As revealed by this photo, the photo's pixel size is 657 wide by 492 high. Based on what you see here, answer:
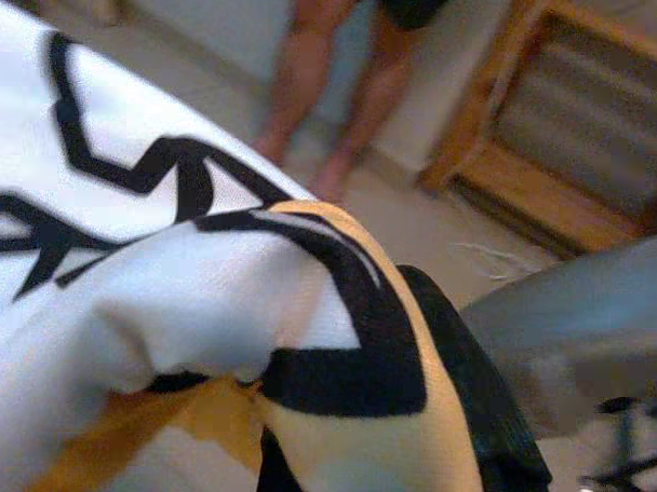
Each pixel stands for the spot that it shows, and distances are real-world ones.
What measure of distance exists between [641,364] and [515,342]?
0.088ft

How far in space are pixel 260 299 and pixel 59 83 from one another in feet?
0.28

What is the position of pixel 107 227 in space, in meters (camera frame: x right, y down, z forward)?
(-0.047, -0.004, 0.093)

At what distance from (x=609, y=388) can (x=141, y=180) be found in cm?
11.8

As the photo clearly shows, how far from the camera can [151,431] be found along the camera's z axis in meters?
0.07

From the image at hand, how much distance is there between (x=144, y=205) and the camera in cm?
9.5

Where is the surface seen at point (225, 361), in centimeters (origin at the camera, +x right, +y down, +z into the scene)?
(-1.4, 1.5, 5.8)

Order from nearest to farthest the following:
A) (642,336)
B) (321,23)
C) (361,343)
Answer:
(361,343) < (642,336) < (321,23)

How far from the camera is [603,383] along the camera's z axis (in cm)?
10.1

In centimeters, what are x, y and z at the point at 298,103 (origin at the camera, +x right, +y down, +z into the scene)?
(-7.2, -34.1, 103.9)

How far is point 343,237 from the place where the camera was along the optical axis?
2.51 inches

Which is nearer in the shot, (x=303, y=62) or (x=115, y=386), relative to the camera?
(x=115, y=386)

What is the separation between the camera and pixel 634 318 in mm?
97

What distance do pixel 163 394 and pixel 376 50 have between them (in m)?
1.01

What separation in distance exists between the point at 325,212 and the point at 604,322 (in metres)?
0.07

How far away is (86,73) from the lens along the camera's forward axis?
0.10 metres

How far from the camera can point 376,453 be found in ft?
0.18

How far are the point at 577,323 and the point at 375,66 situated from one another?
979 millimetres

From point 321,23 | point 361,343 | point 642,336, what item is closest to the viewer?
point 361,343

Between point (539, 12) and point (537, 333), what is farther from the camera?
point (539, 12)

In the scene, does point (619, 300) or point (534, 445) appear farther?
point (619, 300)

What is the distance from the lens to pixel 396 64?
3.176 feet

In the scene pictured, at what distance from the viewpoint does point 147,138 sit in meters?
0.10
